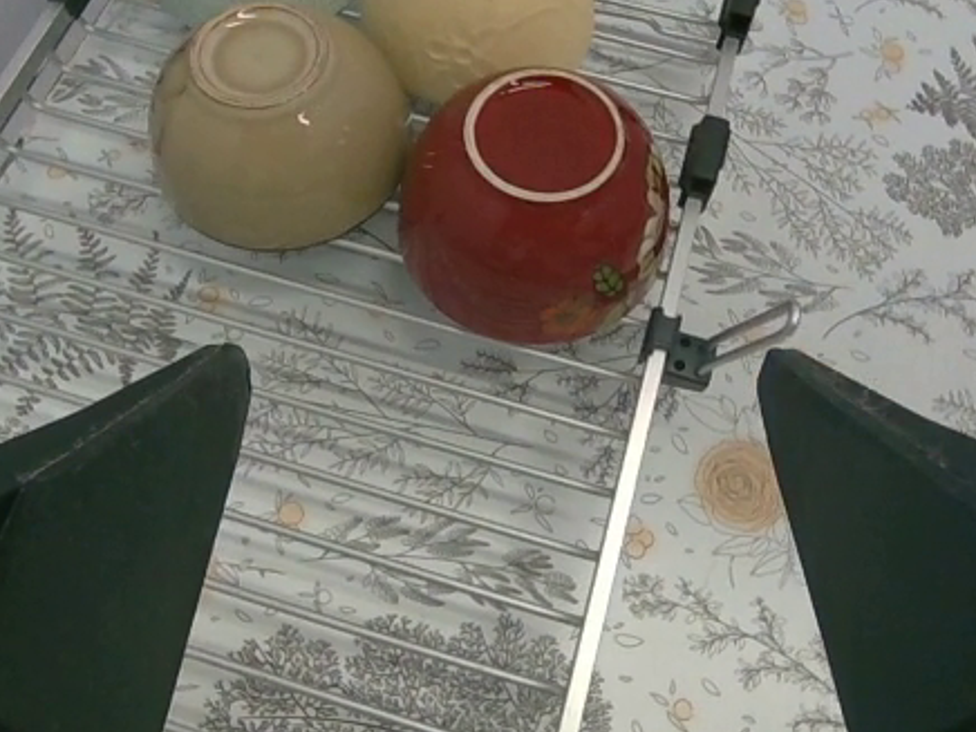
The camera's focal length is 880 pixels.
Q1. To put the red bowl at (533, 207) where the tan bowl at (276, 122) is, should it go right or left in the photo?
A1. left

Q2. Is it true that advancing the gripper 310 millimeters would make its fingertips overshoot the red bowl at (533, 207)? True or false?
A2. true

